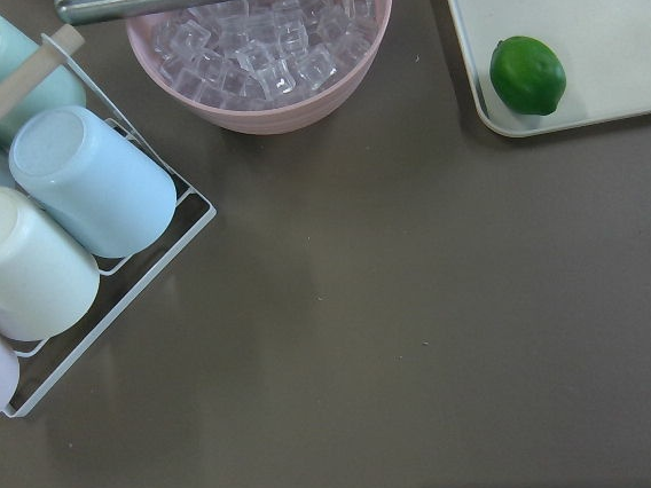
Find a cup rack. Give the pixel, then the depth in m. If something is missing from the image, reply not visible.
[198, 211], 0.454 metres

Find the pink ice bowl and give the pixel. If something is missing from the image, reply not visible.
[261, 48]

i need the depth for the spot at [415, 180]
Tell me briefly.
Roughly 0.456 metres from the viewpoint.

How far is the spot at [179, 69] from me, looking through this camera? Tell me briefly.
Maybe 0.415 metres.

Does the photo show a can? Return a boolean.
false

